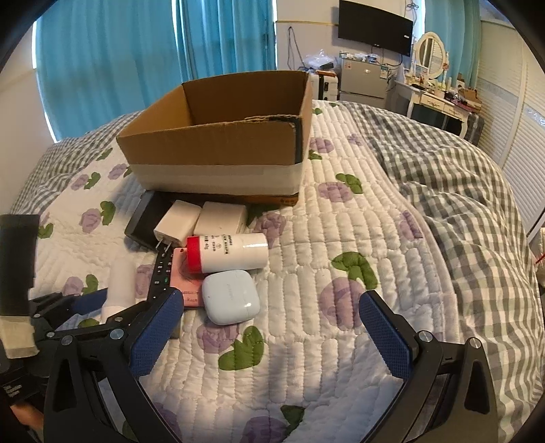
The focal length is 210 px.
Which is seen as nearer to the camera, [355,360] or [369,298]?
[369,298]

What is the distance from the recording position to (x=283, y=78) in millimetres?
262

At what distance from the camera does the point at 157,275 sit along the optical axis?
0.20 metres

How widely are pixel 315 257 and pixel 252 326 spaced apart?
0.09 m

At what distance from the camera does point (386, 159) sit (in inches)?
11.21

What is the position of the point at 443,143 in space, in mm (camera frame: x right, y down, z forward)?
(307, -153, 260)

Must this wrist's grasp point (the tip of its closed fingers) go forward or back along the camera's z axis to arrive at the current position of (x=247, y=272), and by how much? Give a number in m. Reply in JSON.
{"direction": "forward", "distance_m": 0.061}

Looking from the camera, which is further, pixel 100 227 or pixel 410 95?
pixel 410 95

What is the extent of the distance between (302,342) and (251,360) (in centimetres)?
4.5

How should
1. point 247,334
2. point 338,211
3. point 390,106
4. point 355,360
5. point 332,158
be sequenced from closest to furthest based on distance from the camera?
point 355,360 < point 247,334 < point 338,211 < point 332,158 < point 390,106

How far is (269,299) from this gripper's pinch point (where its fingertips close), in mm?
58

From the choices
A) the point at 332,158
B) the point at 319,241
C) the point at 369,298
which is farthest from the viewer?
the point at 332,158

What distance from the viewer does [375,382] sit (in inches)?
3.68

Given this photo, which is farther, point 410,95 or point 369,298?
point 410,95

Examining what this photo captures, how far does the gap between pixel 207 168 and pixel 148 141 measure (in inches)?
2.85

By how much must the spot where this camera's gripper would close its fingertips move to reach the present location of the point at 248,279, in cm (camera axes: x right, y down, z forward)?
(-2.3, 0.9, 5.3)

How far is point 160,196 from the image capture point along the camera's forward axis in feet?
0.77

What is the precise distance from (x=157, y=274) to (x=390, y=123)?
18.71 inches

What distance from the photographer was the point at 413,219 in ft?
0.58

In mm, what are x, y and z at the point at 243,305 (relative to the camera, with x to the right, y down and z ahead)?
(-24, 64, 166)

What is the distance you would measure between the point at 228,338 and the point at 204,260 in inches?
2.82

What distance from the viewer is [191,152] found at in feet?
0.60

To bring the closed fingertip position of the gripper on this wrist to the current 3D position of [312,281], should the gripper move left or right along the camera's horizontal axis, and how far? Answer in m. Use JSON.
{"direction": "right", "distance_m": 0.034}

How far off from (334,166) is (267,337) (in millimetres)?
243

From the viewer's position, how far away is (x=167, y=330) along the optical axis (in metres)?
0.08

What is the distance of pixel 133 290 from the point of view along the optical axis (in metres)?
0.18

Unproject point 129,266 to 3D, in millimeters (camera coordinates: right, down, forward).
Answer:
(-169, 45, 203)
